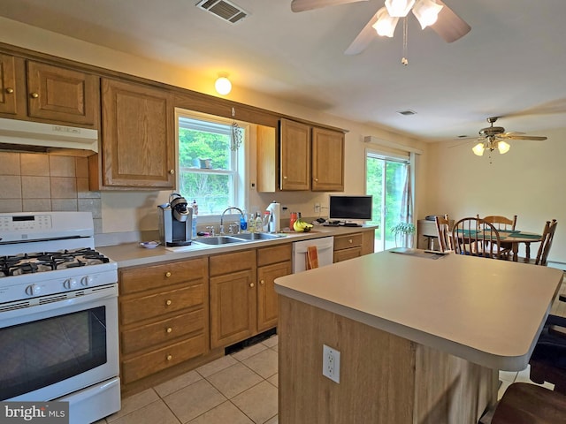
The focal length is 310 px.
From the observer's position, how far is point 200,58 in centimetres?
244

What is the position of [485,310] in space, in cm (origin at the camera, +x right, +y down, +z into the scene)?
(65, 32, 99)

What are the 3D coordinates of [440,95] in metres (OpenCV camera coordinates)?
(1.72, -1.27, 3.36)

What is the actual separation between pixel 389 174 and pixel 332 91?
9.71 ft

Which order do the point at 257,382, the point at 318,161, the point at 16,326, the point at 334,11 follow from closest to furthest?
the point at 16,326, the point at 334,11, the point at 257,382, the point at 318,161

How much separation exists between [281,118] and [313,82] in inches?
19.3

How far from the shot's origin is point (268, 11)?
1814 millimetres

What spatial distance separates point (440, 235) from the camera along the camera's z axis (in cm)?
366

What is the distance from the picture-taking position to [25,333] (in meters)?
1.49

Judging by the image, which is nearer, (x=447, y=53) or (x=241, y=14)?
(x=241, y=14)

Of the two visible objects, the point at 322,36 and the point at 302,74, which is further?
the point at 302,74

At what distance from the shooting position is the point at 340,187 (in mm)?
3928

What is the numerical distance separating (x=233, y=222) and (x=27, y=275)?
1.89 metres

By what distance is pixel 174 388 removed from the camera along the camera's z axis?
206cm

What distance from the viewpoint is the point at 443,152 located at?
626 cm

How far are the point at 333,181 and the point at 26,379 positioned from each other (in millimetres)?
3238

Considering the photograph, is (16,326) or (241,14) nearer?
(16,326)

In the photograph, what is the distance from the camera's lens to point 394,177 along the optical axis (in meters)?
5.88

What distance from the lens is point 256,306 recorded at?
2.62 m

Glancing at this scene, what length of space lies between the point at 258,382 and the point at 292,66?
2436mm

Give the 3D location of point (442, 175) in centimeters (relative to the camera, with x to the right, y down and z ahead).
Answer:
(326, -75, 630)

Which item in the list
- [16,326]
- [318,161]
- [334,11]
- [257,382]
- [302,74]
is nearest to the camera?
[16,326]

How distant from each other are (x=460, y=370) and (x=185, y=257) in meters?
1.69
